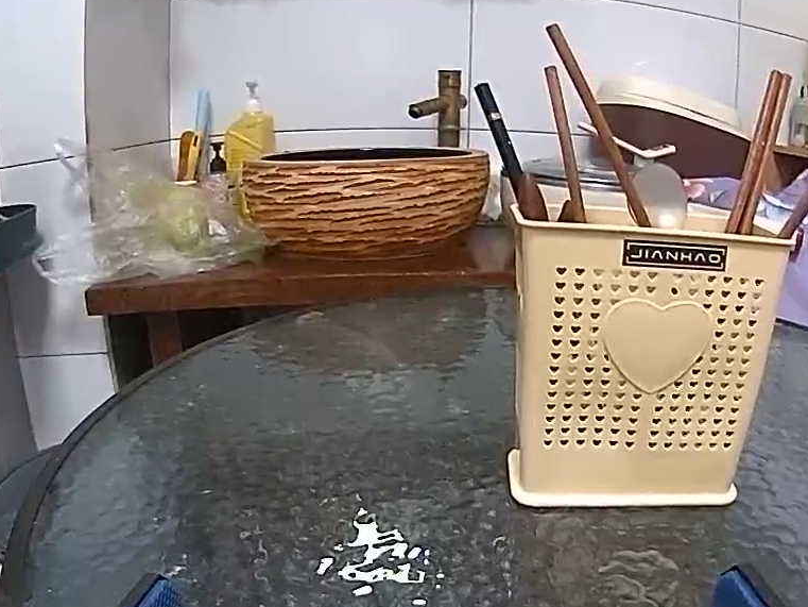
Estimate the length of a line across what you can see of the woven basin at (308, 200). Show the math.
Real size ≈ 34.1 cm
Edges: (245, 203), (482, 203)
Size in the image = 482 − 245 = 237 px
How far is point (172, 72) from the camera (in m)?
1.073
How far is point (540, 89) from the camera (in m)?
1.182
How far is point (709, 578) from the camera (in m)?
0.292
